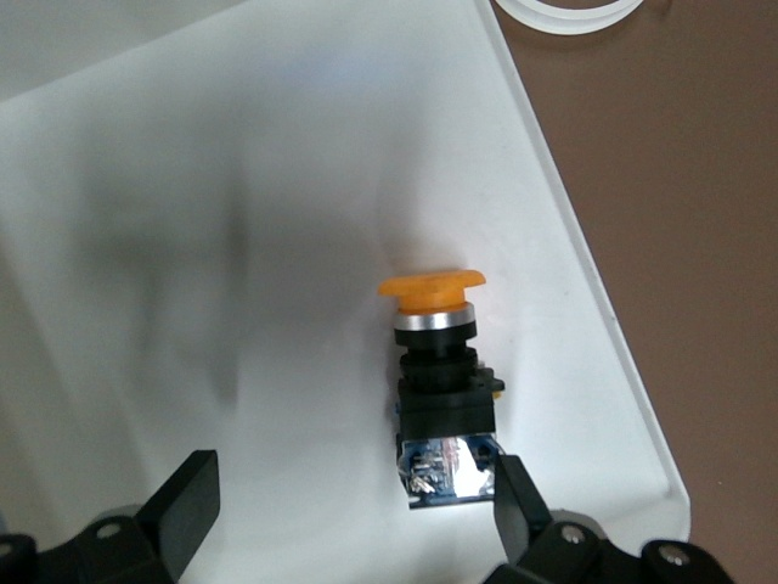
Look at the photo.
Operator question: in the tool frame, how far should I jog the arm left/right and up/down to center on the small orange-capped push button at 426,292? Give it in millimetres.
right by 23, up by 60
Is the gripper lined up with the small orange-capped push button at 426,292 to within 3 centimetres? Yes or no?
no
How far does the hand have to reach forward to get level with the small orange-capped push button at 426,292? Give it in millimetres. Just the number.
7
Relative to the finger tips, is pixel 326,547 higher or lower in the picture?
lower
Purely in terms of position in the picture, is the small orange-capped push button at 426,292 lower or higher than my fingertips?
higher
